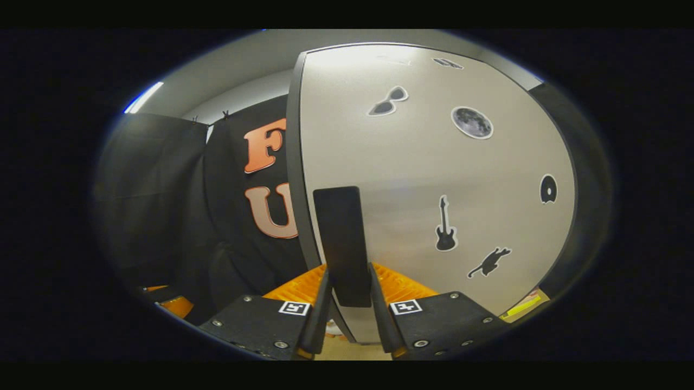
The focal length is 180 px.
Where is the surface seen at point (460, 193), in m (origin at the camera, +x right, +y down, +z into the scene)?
(0.101, -0.006, 0.132)

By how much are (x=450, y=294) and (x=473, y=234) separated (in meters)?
0.096

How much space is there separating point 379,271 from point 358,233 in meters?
0.044

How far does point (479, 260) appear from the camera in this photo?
132 mm

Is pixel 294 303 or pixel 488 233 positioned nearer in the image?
pixel 294 303

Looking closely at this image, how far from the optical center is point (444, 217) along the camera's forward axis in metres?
0.137

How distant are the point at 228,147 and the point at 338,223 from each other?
2.465 ft

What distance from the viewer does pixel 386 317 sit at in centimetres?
6.3

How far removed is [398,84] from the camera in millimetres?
133

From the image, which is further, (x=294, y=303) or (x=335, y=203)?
(x=335, y=203)

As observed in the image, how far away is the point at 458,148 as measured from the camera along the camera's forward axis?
0.425 ft

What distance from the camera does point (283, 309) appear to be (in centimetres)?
6.4

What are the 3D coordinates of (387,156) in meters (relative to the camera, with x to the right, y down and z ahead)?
(0.034, -0.041, 0.140)

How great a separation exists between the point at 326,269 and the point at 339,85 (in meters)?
0.195

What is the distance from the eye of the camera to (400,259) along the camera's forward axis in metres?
0.146

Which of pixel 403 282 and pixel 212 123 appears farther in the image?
pixel 212 123

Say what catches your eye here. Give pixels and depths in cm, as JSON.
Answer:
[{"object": "upright door handle", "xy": [341, 243], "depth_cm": 11.7}]

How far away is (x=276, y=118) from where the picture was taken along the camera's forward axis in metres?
0.641
